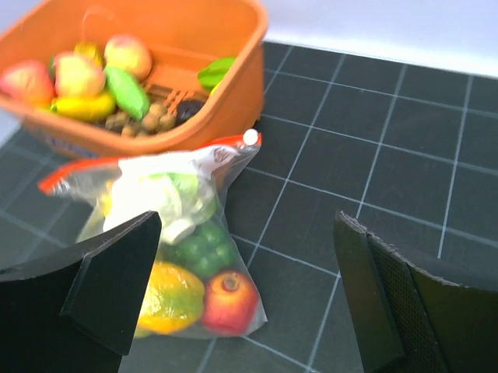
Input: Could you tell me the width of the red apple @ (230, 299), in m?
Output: Close to 0.055 meters.
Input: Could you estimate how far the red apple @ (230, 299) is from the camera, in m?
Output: About 0.301 meters.
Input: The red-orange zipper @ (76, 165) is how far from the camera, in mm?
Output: About 346 millimeters from the camera.
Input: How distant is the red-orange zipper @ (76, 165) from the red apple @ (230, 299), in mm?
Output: It's about 229 millimeters.
